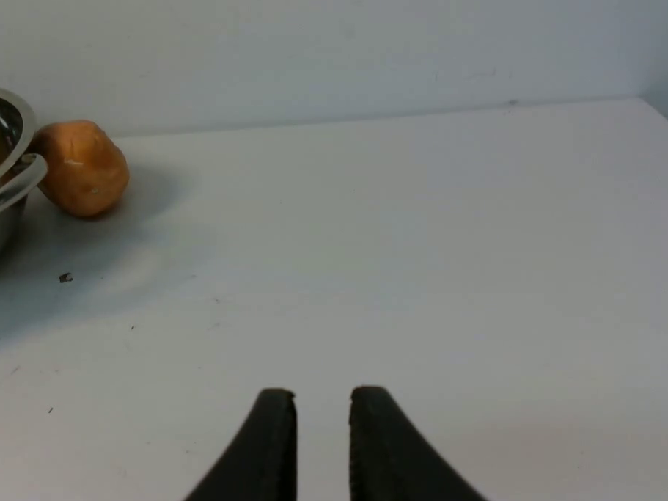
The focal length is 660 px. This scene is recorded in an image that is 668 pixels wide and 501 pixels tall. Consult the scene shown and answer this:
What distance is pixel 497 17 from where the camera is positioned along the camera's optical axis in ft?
1.824

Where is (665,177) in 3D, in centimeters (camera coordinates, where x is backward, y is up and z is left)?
(-46.9, 4.9, -22.5)

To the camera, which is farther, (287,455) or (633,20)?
(633,20)

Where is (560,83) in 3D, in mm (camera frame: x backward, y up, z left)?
(-589, 144, -194)

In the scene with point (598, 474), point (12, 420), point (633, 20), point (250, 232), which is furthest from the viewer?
point (633, 20)

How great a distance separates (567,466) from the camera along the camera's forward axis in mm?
277

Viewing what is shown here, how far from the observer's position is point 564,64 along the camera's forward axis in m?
0.579

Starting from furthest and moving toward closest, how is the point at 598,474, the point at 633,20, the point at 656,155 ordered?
the point at 633,20 > the point at 656,155 > the point at 598,474

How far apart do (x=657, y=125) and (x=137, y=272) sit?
41.0 cm

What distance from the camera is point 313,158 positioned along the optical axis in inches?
21.05

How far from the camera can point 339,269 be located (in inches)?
15.99

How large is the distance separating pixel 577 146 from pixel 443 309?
0.224 meters

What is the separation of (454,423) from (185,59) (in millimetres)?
407

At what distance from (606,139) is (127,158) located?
0.384 m

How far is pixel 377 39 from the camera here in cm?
56.5

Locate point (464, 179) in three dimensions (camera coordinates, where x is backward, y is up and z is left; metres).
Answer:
(-0.488, 0.051, -0.094)

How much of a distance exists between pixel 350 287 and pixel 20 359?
0.187 meters

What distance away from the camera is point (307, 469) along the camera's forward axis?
0.283 m

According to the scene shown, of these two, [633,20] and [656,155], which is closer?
[656,155]

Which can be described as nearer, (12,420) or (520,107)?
(12,420)

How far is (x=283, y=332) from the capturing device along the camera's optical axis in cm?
35.9

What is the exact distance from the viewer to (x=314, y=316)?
0.369 m

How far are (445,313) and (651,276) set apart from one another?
117 mm
